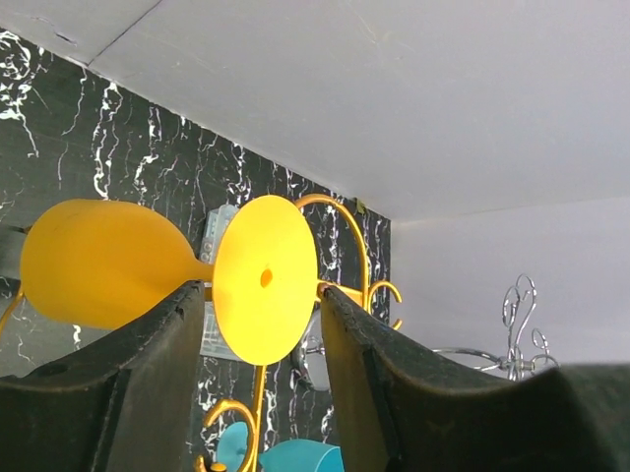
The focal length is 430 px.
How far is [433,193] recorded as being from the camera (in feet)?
2.899

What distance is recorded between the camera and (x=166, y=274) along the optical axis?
0.211 metres

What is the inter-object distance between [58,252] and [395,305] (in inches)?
34.94

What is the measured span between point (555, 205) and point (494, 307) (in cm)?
23.4

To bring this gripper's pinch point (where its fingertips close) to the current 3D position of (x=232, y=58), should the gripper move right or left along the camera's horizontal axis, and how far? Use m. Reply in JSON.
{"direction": "left", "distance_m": 0.073}

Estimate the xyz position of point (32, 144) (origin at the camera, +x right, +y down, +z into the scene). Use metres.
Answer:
(-0.293, -0.096, 0.410)

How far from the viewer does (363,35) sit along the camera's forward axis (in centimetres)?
43.9

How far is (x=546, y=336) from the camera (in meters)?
0.843

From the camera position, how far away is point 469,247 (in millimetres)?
973

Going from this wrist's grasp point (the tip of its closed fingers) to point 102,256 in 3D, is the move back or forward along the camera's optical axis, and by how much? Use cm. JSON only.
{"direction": "forward", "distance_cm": 6.7}

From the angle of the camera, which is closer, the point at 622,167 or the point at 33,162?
the point at 33,162

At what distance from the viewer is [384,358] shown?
8.2 centimetres

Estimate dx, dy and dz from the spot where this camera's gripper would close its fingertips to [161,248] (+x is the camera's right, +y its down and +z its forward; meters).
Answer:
(-0.062, -0.013, 0.072)

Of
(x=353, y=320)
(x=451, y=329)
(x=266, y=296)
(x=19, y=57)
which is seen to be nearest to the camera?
(x=353, y=320)

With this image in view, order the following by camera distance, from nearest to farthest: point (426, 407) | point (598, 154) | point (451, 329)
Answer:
point (426, 407), point (598, 154), point (451, 329)

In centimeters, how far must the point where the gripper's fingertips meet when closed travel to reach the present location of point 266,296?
4.4

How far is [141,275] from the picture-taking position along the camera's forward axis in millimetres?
211

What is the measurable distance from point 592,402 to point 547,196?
933mm

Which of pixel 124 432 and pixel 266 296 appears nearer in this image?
pixel 124 432

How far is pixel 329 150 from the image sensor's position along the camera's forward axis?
0.697 metres

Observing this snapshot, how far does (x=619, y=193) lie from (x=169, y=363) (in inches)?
36.84

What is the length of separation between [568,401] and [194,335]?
10.7cm

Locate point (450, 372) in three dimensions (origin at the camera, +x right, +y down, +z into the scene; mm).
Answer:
(23, 23, 75)

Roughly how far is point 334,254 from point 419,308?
0.287 m

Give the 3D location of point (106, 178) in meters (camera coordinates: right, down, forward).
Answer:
(-0.244, -0.068, 0.474)

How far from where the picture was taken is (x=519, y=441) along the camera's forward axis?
40mm

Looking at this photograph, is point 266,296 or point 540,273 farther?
point 540,273
